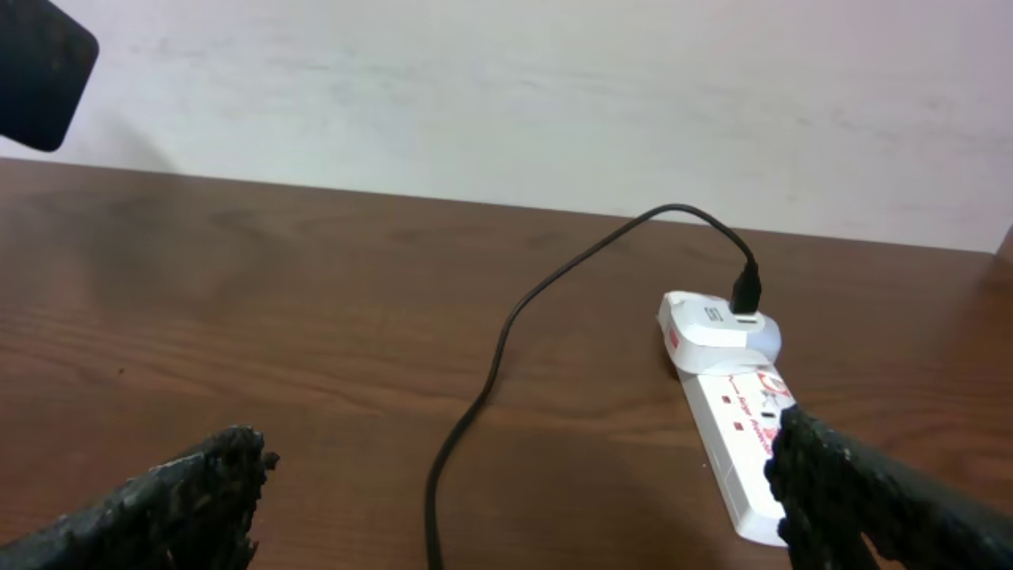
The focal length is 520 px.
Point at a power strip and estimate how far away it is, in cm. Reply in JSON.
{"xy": [722, 345], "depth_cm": 33.8}
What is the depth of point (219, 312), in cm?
39.9
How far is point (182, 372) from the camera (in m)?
0.340
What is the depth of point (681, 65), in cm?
53.7
